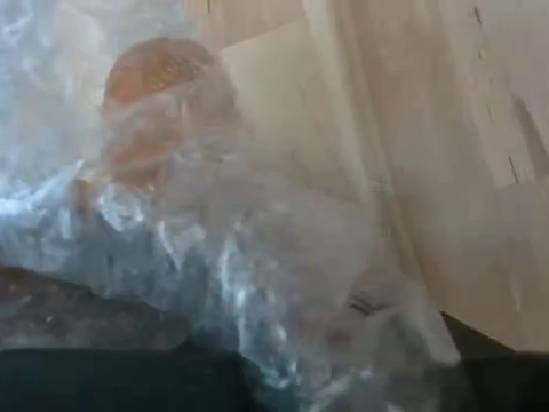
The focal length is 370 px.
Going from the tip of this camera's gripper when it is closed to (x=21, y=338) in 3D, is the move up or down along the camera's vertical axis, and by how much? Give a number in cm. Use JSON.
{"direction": "down", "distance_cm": 2.6}

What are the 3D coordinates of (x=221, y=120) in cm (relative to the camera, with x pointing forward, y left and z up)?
(12.1, 1.7, 2.8)

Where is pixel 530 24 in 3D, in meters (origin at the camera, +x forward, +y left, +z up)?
(0.094, -0.066, 0.047)

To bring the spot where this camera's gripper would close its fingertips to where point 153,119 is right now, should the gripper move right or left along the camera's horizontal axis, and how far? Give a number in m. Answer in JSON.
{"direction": "left", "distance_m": 0.052}

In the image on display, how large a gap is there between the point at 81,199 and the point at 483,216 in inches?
4.91

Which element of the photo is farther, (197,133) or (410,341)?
(197,133)

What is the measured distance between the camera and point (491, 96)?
0.099 meters

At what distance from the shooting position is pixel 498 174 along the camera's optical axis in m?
0.101

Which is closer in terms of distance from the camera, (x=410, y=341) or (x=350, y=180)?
(x=410, y=341)

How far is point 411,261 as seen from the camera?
10.7cm

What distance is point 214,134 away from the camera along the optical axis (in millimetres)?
121

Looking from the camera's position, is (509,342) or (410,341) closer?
(410,341)

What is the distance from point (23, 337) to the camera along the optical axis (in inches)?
4.95

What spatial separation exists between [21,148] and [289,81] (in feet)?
0.316

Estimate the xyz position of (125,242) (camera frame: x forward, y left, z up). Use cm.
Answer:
(12.1, 4.9, -1.2)

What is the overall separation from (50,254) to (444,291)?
0.127 meters

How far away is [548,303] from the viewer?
9.9 cm

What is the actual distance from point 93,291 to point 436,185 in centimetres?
11.4

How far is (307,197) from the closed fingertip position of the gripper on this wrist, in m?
0.022

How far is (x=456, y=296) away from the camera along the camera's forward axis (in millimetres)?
103

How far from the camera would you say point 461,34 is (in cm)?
9.9

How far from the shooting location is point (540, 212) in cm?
9.9

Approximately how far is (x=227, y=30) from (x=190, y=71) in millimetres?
18

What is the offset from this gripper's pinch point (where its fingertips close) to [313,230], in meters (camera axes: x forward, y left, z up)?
(0.003, 0.000, 0.012)

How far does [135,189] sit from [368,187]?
0.245 ft
